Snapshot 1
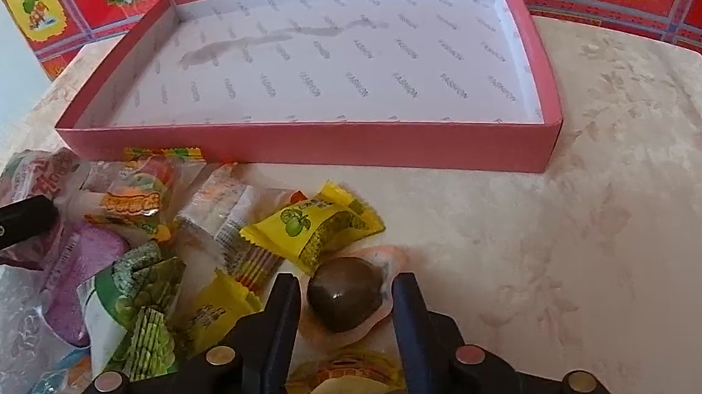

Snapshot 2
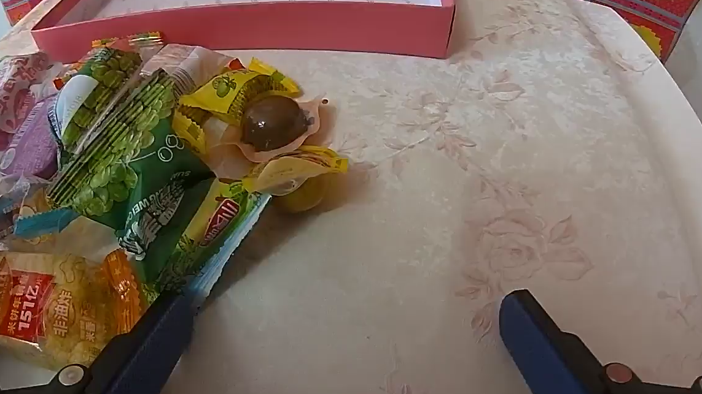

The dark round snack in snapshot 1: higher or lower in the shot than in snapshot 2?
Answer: lower
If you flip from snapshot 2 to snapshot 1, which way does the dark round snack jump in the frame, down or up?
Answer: down
